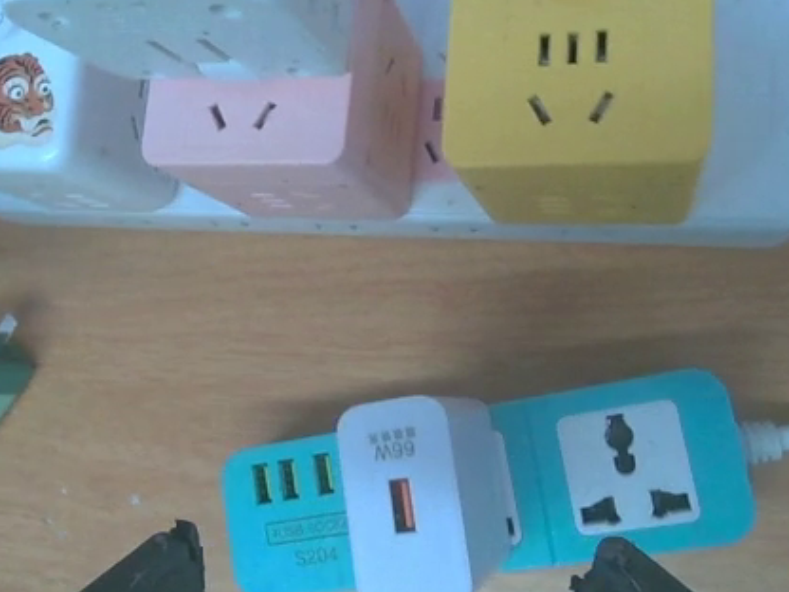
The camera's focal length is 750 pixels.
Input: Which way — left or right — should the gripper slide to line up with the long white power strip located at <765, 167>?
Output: Right
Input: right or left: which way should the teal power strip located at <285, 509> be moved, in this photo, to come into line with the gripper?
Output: Right
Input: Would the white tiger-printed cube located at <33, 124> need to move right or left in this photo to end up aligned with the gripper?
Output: Right
